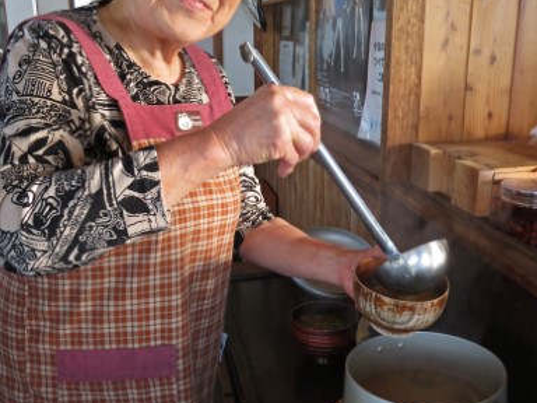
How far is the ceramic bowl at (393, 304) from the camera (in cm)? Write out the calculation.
Opposite edges: (353, 295), (448, 295)
Actual size ≈ 14.0 cm
Size in the image = 448 − 353 = 95 px
Focal length ≈ 620 px
Distance from the camera = focal length × actual size / size in the image = 620 × 14.0 / 95 = 91.4 cm
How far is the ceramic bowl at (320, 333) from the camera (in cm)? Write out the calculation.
Opposite edges: (290, 325), (357, 325)
Actual size ≈ 13.2 cm
Size in the image = 357 − 290 = 67 px
Distance from the camera = focal length × actual size / size in the image = 620 × 13.2 / 67 = 122.1 cm
